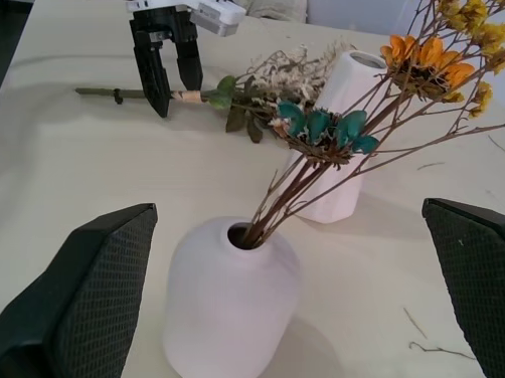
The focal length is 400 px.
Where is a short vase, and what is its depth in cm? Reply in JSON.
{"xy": [231, 316], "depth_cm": 19.7}
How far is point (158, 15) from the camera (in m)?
0.384
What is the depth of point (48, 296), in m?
0.061
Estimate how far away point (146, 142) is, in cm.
41.7
